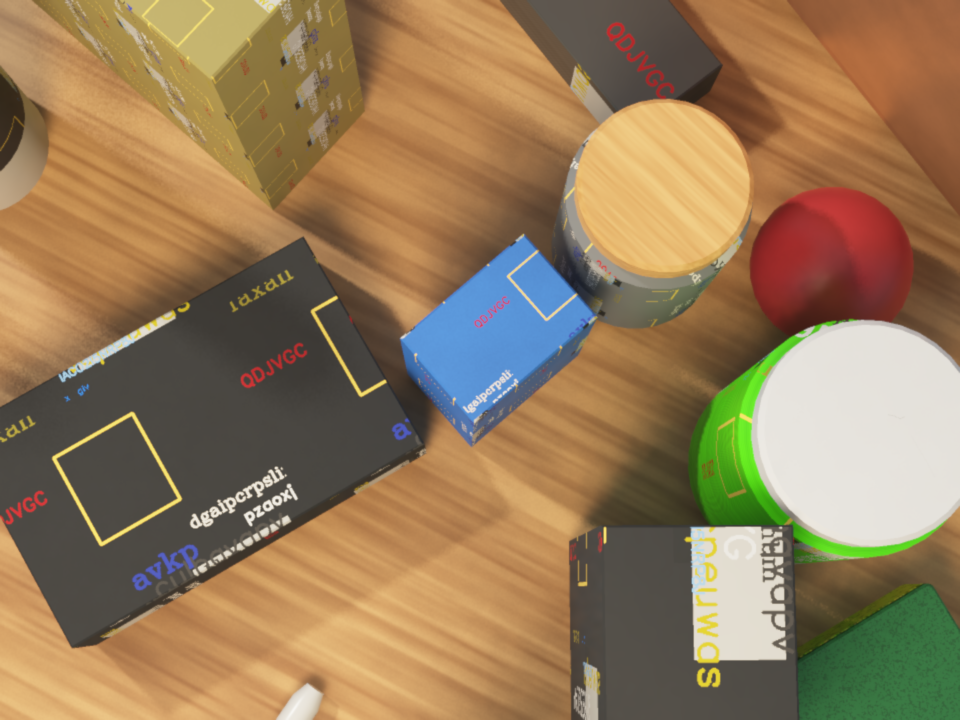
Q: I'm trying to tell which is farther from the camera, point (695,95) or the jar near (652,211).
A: Point (695,95).
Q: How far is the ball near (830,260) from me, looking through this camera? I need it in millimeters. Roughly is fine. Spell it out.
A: Six hundred thirty-four millimetres.
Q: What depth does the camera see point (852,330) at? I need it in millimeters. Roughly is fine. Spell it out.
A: Five hundred forty-six millimetres.
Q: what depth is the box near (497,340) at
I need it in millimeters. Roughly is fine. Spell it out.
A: Five hundred ninety-five millimetres.
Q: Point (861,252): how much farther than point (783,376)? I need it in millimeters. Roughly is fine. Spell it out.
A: Ninety millimetres.
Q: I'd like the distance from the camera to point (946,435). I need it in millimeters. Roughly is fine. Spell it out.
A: Five hundred forty-two millimetres.
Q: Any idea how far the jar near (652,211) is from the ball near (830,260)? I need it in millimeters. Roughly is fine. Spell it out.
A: Ninety-one millimetres.
